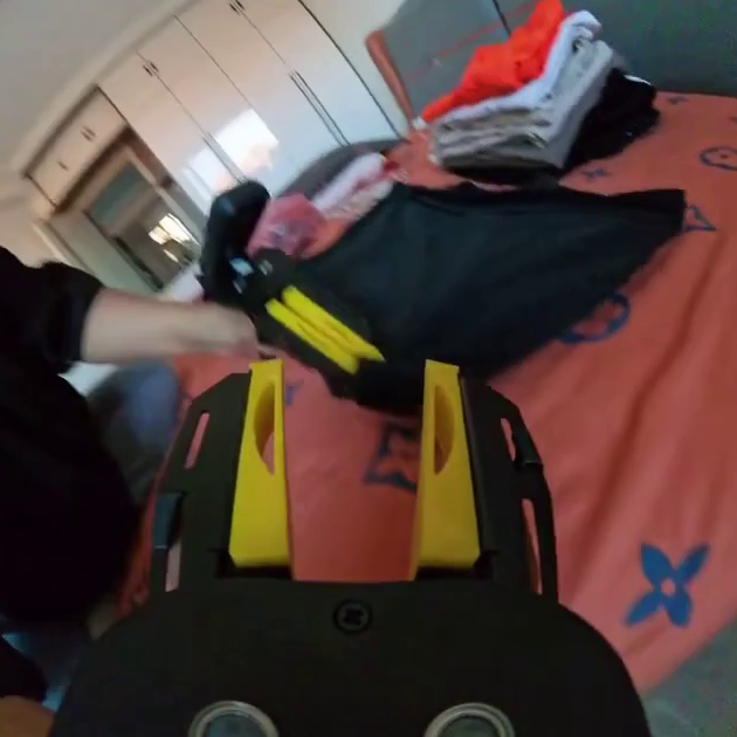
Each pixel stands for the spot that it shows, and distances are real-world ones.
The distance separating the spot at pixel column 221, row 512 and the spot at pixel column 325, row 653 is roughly 3.9 cm.
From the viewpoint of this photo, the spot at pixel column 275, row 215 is 132.0 cm away.
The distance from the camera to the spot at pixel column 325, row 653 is 4.0 cm.
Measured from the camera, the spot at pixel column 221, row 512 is 6.6 cm away.
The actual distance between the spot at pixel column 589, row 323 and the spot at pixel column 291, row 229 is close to 128.3 cm.
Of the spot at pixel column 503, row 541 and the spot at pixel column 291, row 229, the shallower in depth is the spot at pixel column 503, row 541.
